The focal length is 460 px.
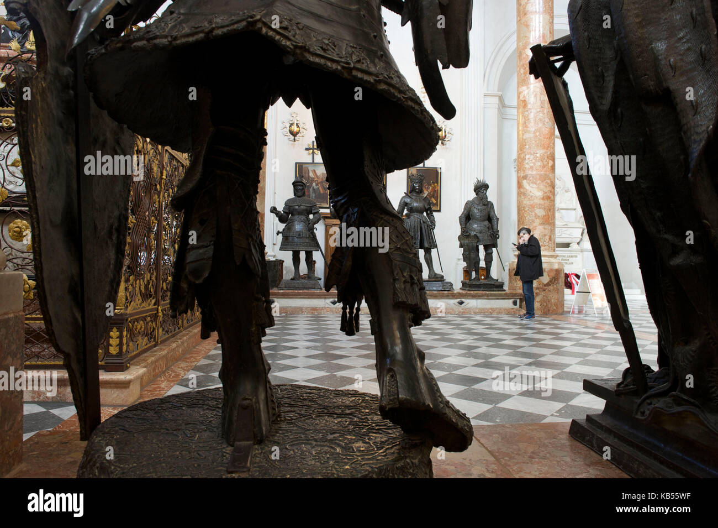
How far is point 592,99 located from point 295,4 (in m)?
1.00

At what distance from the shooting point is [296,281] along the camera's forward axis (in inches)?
352

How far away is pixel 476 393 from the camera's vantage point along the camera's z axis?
272 centimetres

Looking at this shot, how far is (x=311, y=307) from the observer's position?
7926mm

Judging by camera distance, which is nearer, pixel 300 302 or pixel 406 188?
pixel 300 302

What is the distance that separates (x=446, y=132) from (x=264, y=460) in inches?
493

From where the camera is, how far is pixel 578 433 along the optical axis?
161 cm

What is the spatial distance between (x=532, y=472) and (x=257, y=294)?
96 cm

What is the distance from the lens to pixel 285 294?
7984 mm

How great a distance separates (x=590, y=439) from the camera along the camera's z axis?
1.54 metres

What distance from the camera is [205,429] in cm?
115

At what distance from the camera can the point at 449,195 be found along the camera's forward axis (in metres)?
12.9

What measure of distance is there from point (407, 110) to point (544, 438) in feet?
4.20

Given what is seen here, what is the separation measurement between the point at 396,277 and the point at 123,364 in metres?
2.16

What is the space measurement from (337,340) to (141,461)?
4.00m

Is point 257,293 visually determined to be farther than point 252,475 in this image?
Yes

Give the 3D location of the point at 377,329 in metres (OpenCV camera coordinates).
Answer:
(0.04, 0.15, 1.05)

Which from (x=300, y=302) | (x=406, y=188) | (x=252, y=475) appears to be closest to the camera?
(x=252, y=475)

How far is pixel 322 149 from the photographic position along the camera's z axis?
119 centimetres

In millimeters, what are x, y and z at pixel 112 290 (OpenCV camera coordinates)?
(-651, 70, 1202)

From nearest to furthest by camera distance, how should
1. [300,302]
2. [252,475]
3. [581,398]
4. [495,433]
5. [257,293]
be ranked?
[252,475]
[257,293]
[495,433]
[581,398]
[300,302]

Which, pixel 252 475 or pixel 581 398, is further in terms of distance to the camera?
pixel 581 398

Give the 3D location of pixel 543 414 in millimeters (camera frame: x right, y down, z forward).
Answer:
(938, 765, 2318)
